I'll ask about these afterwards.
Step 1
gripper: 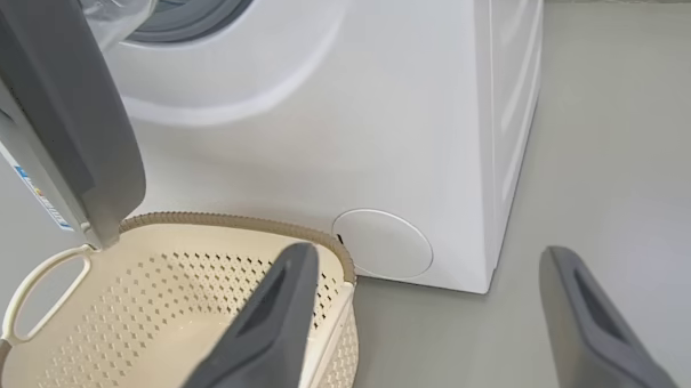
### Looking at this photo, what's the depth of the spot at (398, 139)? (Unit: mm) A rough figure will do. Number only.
449

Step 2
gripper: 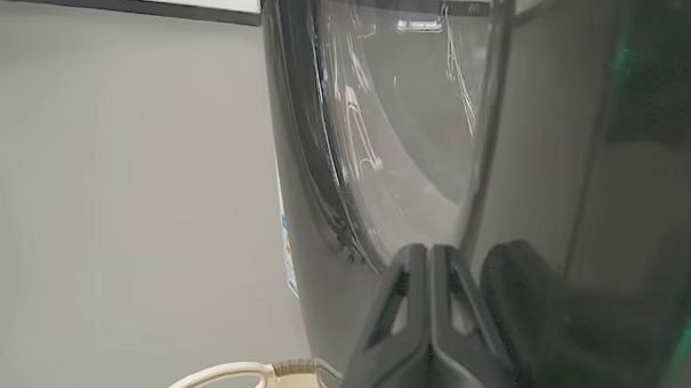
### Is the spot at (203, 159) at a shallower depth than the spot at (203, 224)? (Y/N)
N

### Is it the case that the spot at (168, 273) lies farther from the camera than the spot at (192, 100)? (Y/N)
N

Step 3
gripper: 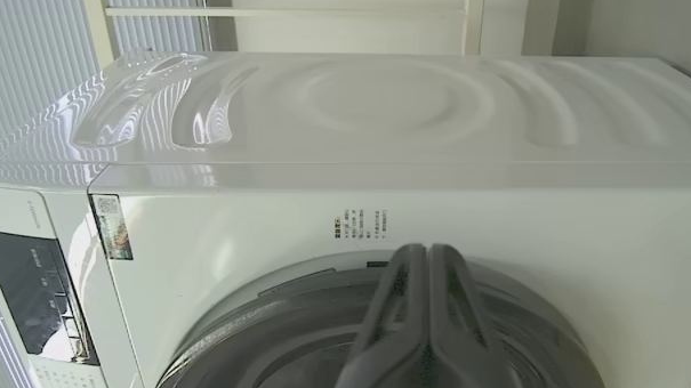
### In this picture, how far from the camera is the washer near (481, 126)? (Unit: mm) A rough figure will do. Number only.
553

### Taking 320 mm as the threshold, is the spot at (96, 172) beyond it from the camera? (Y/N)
Y

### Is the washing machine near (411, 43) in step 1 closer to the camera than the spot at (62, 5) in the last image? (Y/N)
Y

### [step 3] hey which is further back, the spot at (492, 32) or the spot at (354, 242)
spot at (492, 32)

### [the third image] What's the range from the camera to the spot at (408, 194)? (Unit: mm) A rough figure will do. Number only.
459

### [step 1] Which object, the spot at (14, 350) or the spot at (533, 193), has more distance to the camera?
spot at (533, 193)

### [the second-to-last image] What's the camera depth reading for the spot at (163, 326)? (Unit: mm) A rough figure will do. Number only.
642

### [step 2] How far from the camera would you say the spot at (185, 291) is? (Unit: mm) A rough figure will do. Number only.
686

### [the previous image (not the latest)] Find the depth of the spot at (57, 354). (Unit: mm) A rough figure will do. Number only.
614

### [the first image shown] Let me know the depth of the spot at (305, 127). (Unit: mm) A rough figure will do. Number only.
477

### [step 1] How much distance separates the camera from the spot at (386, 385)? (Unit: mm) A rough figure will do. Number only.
522

